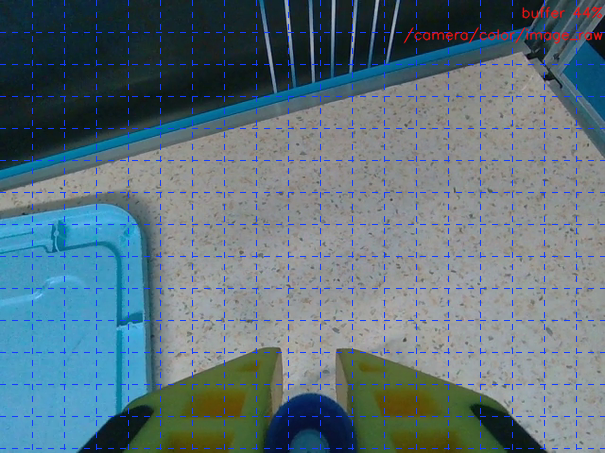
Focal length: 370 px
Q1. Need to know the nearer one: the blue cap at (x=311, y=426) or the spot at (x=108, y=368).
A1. blue cap at (x=311, y=426)

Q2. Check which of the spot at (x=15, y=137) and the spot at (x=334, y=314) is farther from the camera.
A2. spot at (x=15, y=137)

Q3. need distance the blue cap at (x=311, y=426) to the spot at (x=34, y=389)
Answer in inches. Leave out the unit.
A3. 9.6

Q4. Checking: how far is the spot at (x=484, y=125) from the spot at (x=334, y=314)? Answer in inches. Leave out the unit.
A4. 7.8

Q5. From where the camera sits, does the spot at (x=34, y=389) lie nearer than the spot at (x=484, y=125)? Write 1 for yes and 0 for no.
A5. 1

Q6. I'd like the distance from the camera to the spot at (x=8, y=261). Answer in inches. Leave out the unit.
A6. 10.4

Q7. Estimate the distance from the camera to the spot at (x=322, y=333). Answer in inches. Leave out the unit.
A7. 9.4

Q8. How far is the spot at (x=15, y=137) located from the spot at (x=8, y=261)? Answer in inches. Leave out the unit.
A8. 4.3

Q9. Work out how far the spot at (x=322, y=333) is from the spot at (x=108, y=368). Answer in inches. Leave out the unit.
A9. 5.4

